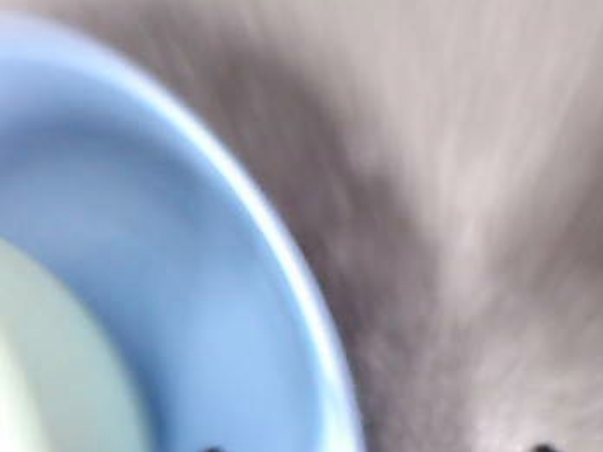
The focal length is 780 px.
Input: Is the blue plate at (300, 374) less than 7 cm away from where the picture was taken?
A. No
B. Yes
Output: A
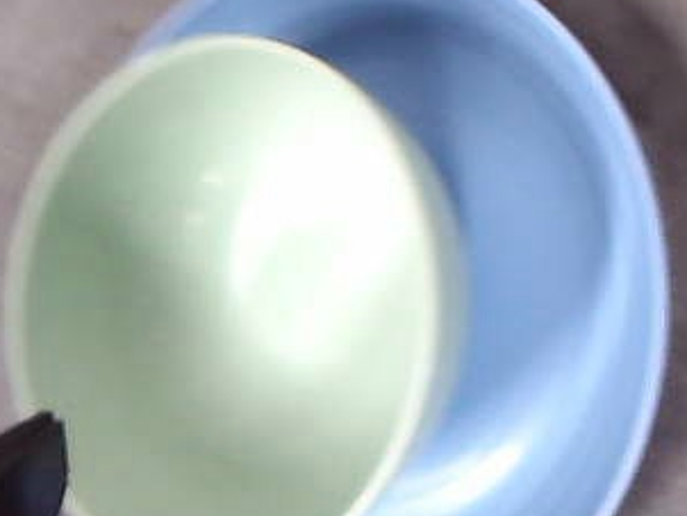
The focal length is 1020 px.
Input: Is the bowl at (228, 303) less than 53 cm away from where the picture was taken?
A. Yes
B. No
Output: A
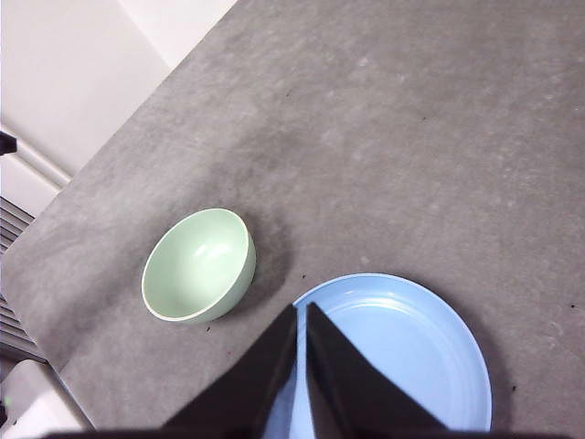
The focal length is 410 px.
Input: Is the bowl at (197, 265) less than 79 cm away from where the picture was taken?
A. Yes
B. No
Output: A
